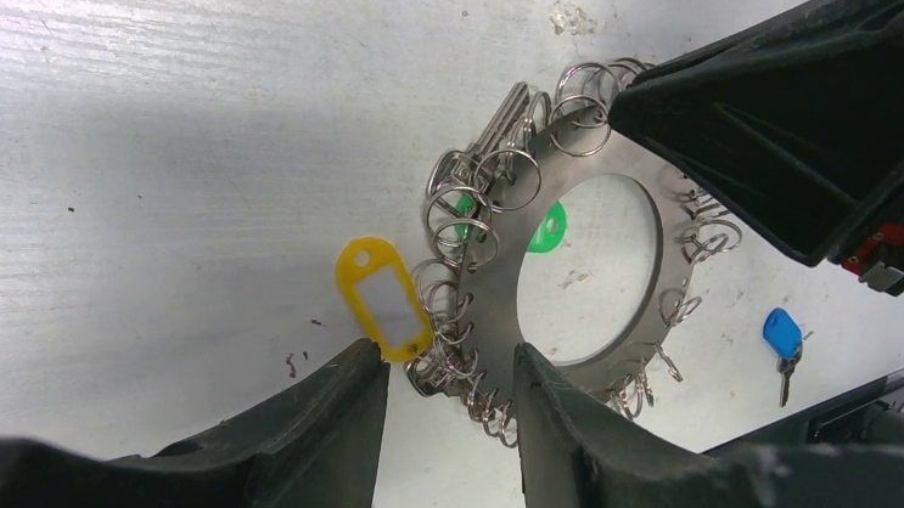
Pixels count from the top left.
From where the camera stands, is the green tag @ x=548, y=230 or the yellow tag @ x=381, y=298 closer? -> The yellow tag.
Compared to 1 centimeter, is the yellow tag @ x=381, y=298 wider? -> Yes.
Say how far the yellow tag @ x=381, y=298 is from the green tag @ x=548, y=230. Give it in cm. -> 7.3 centimeters.
